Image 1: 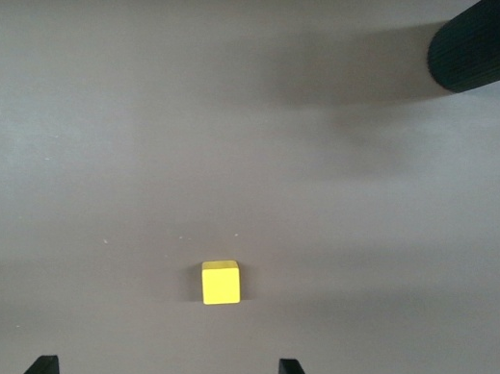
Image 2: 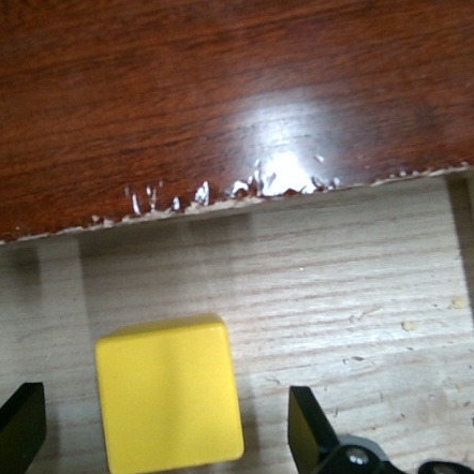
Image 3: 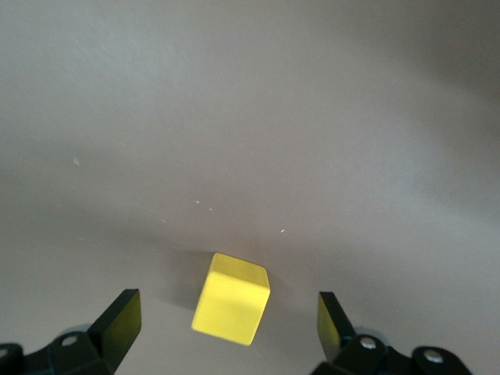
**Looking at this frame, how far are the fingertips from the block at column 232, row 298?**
2.6 inches

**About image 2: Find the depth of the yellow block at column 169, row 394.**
5.9 inches

